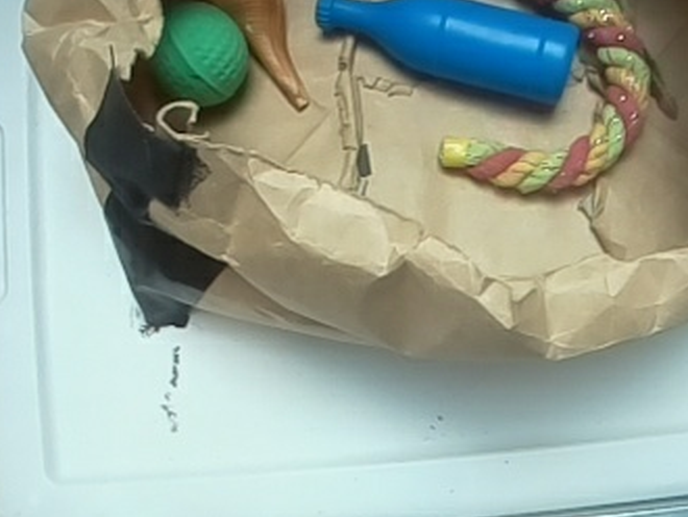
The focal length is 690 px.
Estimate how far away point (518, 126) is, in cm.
30.5
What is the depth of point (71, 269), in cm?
30.3
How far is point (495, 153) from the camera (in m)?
0.297
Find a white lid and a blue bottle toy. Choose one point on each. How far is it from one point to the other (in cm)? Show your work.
White lid: at (459, 432), depth: about 29.4 cm
Blue bottle toy: at (449, 42), depth: about 28.9 cm
Difference across the image: about 16.6 cm
Depth difference = 29.4 - 28.9 = 0.5 cm
Total distance = sqrt(difference across the image^2 + depth difference^2) = sqrt(16.6^2 + 0.5^2) = 16.6 cm
